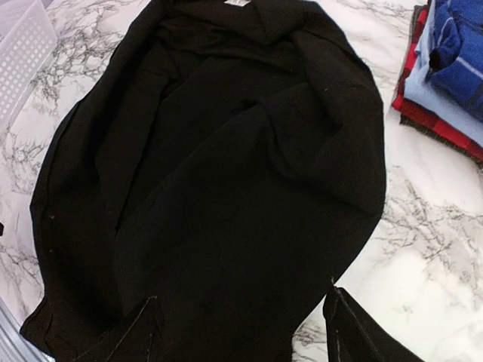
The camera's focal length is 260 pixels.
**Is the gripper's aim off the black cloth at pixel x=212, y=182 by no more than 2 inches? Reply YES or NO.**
YES

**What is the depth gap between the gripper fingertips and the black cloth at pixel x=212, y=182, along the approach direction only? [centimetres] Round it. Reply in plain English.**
The remaining forward travel before the fingers are even with the black cloth at pixel x=212, y=182 is 11 centimetres.

